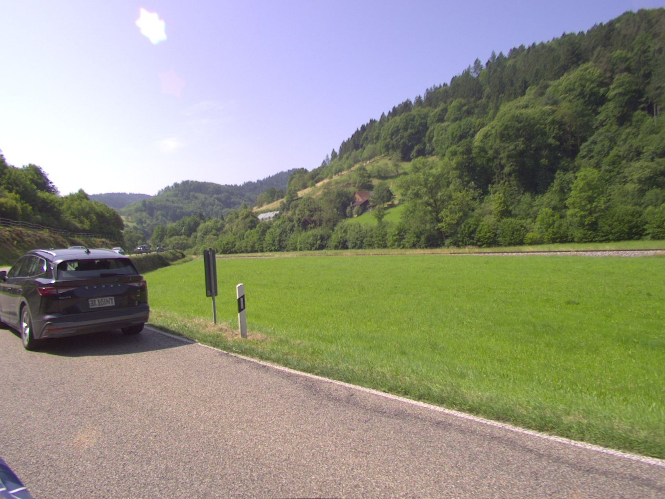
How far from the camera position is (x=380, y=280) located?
34.1 metres

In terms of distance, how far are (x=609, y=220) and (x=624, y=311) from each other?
71834mm

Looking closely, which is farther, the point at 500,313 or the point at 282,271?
the point at 282,271

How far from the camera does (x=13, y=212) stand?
53.2m

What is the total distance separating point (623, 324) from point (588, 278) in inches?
583

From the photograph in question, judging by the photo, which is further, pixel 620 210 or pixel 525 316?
pixel 620 210

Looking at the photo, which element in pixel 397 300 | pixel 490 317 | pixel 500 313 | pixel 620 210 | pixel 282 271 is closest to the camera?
pixel 490 317

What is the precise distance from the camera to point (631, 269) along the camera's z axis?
31211 mm

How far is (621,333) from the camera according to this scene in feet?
44.6

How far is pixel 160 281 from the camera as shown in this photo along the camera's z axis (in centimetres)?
596

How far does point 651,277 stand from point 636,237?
194ft

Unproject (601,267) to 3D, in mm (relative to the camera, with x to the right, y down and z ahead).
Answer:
(20859, 1346, 33372)

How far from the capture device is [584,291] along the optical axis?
2238 centimetres

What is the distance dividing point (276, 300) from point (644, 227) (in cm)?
7487

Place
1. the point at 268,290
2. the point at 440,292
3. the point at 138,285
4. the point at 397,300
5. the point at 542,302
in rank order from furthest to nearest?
the point at 268,290 > the point at 440,292 > the point at 397,300 > the point at 542,302 > the point at 138,285

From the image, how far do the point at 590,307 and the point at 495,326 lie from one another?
6.27 meters

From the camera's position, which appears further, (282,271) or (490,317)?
(282,271)

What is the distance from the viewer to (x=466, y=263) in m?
43.1

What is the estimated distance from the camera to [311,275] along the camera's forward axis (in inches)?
1685

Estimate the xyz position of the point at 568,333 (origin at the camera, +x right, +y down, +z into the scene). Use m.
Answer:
(7.44, 2.58, 13.52)

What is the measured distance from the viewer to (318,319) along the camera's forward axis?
1919cm

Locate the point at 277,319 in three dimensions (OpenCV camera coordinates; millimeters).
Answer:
(-2599, 3178, 19221)

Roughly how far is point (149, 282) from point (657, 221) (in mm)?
87177
